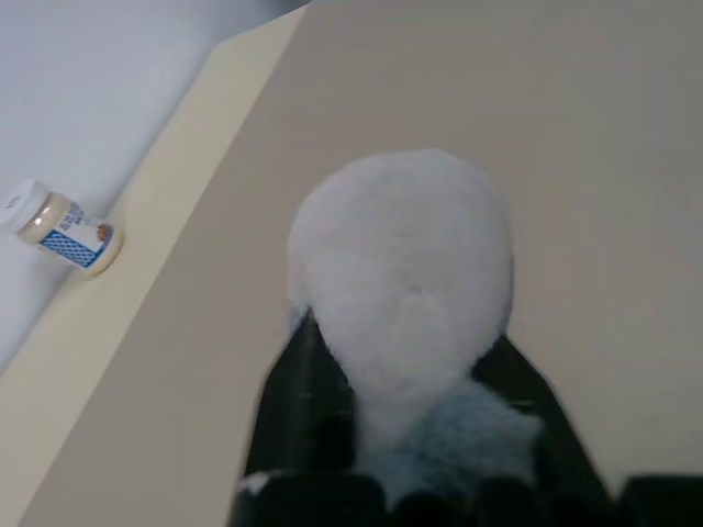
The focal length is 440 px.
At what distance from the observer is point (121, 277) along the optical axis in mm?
432

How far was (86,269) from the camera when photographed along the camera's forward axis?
1.506 feet

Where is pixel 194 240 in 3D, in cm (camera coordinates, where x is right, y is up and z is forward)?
(-13.9, 2.2, 38.5)

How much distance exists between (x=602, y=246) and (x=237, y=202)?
0.287 meters

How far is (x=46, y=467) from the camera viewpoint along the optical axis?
1.071 feet

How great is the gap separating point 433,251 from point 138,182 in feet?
1.854

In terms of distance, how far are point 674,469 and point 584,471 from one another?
0.339ft

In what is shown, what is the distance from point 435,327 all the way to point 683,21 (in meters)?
0.259

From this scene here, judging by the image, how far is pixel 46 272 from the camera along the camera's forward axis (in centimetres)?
52.5

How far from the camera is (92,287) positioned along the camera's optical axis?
459mm

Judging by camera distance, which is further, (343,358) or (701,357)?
(701,357)

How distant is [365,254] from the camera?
67 mm

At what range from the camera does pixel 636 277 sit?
0.554 ft

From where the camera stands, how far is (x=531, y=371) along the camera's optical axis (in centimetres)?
6.0

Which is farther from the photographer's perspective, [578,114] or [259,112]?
[259,112]

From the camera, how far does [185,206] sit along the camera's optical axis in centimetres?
43.4

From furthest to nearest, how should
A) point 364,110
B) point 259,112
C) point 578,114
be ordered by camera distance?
1. point 259,112
2. point 364,110
3. point 578,114

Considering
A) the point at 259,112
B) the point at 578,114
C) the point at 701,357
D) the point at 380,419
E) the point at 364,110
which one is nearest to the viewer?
the point at 380,419

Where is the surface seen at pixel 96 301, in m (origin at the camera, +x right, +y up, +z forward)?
(-0.259, -0.037, 0.436)

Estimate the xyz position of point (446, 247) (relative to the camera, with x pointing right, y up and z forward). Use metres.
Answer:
(0.015, 0.003, 0.067)

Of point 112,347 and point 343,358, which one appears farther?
point 112,347

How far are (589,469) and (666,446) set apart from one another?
10.4 centimetres

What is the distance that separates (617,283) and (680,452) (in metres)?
0.064
